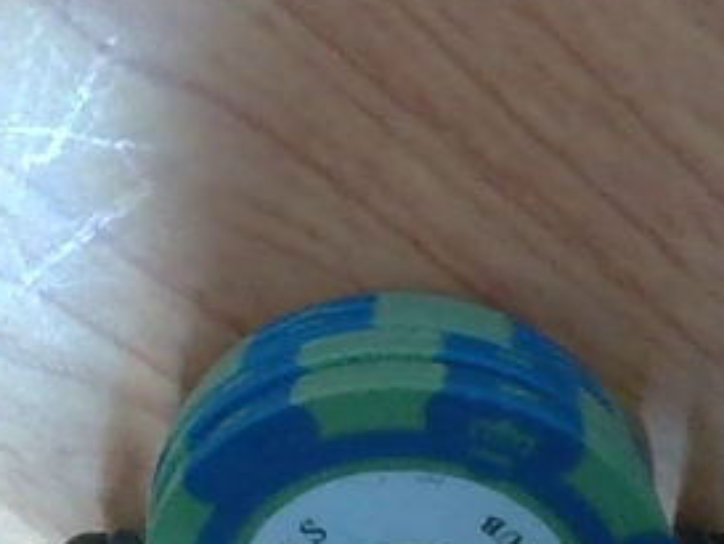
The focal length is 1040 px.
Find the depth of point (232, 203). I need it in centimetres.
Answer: 8.3 centimetres
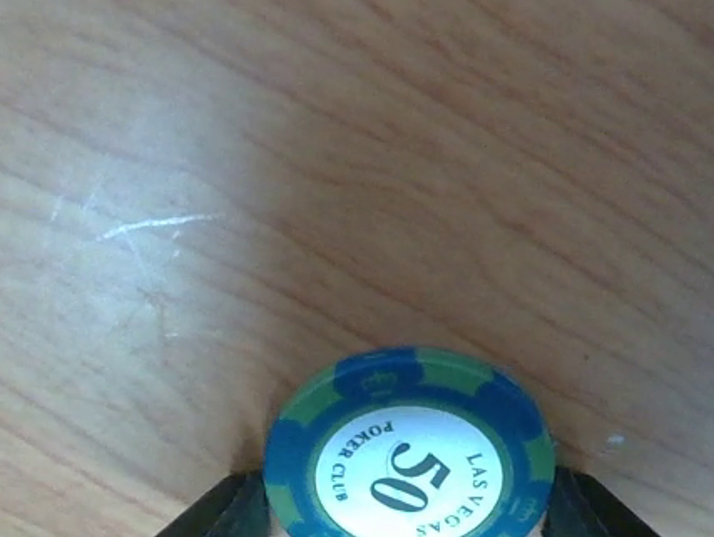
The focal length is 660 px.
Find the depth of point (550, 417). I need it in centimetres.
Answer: 8.6 centimetres
